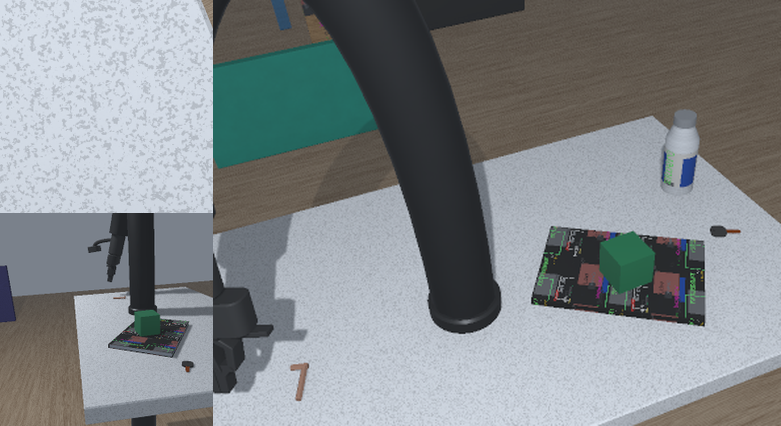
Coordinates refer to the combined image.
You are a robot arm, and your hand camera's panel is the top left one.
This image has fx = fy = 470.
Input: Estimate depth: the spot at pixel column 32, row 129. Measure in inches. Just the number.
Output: 7.0
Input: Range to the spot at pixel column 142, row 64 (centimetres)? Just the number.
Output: 17.4
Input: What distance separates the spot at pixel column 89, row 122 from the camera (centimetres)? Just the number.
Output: 17.7
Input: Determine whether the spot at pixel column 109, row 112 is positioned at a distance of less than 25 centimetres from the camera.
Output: yes
